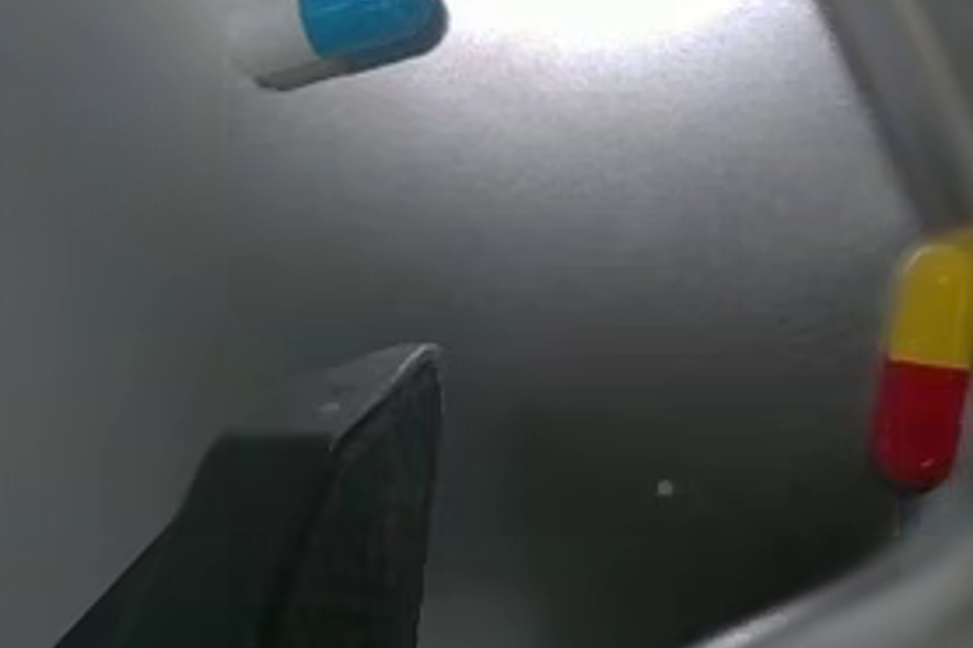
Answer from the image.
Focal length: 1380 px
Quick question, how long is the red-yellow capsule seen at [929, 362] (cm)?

It's 2.2 cm long.

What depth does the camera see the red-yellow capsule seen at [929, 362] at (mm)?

Looks like 122 mm.

